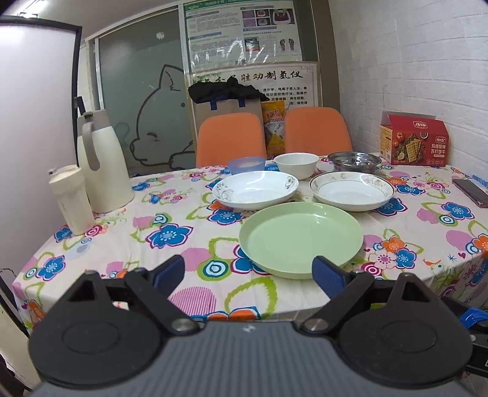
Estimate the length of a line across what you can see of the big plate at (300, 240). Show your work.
True size ≈ 17.6 cm
Opposite edges: (238, 240), (363, 240)
Size in the image = 363 - 238 = 125 px
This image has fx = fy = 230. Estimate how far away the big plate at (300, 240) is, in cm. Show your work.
Distance from the camera = focal length × true size / size in the image = 230 × 17.6 / 125 = 32.4 cm
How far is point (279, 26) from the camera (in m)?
1.24
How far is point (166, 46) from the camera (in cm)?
131.2
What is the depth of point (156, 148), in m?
1.67
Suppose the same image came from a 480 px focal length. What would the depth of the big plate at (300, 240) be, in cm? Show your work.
Distance from the camera = focal length × true size / size in the image = 480 × 17.6 / 125 = 67.6 cm
